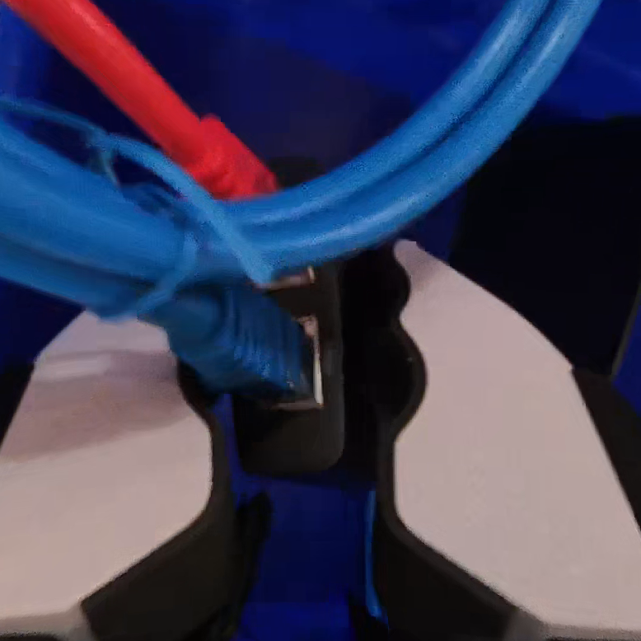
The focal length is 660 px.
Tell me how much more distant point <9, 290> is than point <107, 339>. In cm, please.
The depth of point <9, 290> exceeds that of point <107, 339> by 2.7 cm.
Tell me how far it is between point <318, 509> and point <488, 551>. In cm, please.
As the crow flies, point <318, 509> to point <488, 551> is 17.3 cm.
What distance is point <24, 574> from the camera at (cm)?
Judging by eye, point <24, 574> is 6.6 cm from the camera.
